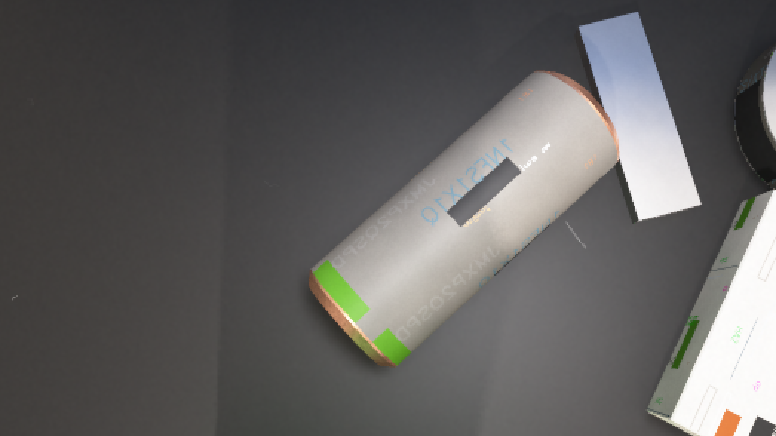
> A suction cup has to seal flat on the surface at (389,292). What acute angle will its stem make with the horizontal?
81°
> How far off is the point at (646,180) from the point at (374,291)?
137 mm
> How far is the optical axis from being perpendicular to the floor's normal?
80°
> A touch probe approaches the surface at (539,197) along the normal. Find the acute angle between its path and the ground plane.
53°
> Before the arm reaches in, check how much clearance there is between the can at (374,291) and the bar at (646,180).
10 mm
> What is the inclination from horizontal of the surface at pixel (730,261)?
90°
